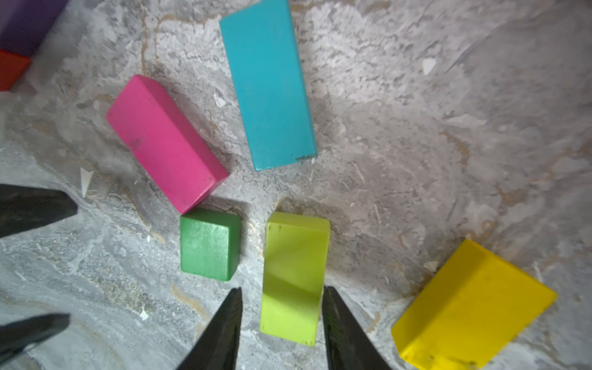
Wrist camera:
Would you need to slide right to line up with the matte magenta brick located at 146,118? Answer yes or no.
no
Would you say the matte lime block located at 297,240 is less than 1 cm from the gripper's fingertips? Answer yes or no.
no
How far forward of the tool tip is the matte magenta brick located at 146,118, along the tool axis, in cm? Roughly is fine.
4 cm forward.
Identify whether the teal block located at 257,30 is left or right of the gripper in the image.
For the teal block located at 257,30, it's left.
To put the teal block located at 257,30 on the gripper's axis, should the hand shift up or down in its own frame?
It's up in the gripper's frame.
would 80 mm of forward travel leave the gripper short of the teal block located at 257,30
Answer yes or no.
no
